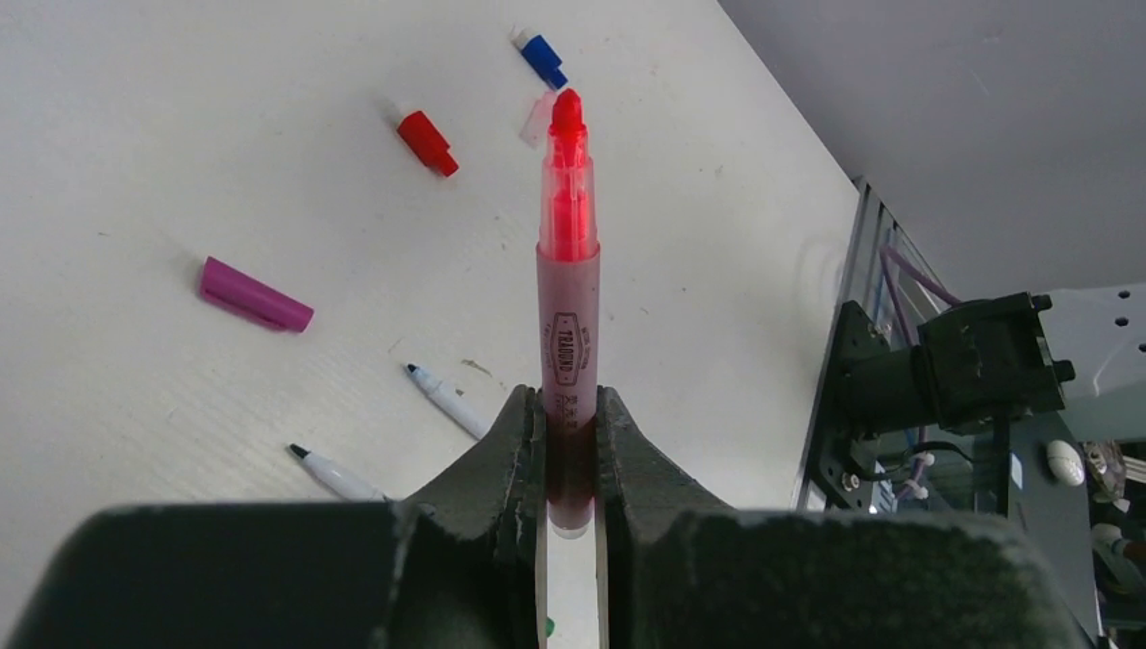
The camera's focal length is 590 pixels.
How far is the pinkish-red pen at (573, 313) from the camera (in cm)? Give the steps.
Real span ≈ 1.0 cm
Endpoints: (539, 313), (598, 313)
Apparent span = 598 - 539 = 59 px
Distance from the camera = focal length × real span / apparent span = 590 × 1.0 / 59 = 10.0 cm
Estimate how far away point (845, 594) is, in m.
0.031
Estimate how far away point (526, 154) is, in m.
0.348
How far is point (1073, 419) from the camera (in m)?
0.835
